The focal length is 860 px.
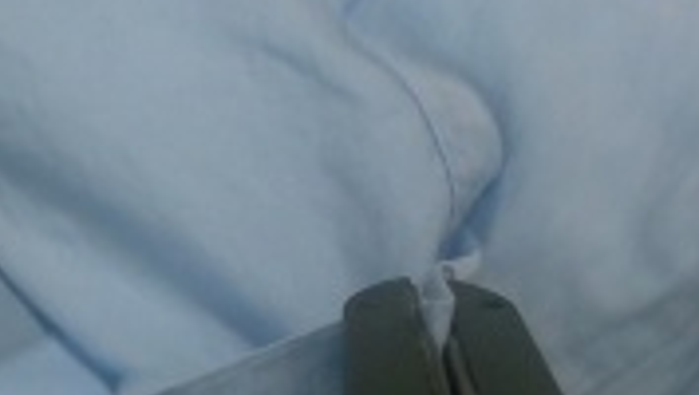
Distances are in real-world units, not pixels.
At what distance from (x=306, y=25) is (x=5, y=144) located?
6.1 cm

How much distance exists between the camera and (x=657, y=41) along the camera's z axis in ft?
0.54

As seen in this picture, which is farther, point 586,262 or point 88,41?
point 88,41

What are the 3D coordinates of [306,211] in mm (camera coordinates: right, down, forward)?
(-7, 3, 142)

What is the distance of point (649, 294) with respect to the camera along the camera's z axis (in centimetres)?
12.3

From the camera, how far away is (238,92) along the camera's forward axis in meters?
0.16

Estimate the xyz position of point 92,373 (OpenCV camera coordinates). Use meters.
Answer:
(-0.040, 0.027, 0.131)

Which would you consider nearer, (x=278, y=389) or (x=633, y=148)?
(x=278, y=389)

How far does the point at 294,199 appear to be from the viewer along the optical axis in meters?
0.14

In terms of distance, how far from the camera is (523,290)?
0.13 m

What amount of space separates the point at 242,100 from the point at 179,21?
2.4 cm

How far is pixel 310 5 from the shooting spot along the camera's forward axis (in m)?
0.17

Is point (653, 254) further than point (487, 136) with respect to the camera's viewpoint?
No

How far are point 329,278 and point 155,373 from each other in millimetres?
30

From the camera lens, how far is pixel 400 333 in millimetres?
91

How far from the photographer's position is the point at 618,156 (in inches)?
5.75

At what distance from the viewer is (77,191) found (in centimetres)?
15.3

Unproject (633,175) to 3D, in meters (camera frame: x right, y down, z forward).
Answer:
(0.046, -0.003, 0.142)

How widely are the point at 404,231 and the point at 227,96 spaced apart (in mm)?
49

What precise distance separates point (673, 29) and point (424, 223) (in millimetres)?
68

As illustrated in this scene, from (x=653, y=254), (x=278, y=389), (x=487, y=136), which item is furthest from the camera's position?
(x=487, y=136)

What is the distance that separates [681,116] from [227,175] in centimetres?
7.8

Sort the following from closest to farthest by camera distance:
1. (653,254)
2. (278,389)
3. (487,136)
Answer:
(278,389) < (653,254) < (487,136)
